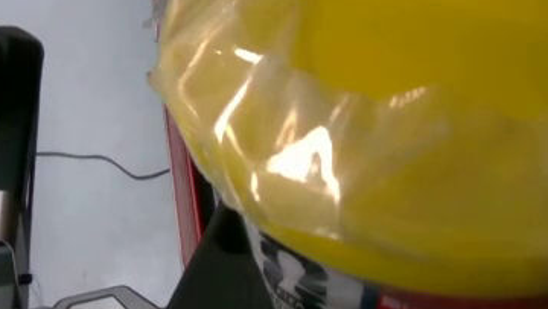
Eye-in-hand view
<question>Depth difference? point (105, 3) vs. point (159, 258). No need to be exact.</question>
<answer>0.4 m.</answer>
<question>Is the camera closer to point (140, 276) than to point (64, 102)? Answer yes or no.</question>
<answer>Yes.</answer>
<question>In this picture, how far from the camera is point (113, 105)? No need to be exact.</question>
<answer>1.4 m.</answer>
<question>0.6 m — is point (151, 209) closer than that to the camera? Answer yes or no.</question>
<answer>No.</answer>
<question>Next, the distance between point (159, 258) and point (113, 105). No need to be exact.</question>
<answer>0.5 m.</answer>
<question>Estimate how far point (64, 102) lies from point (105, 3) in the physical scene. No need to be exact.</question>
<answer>0.4 m.</answer>
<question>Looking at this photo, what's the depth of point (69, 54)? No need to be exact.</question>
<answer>1.5 m.</answer>
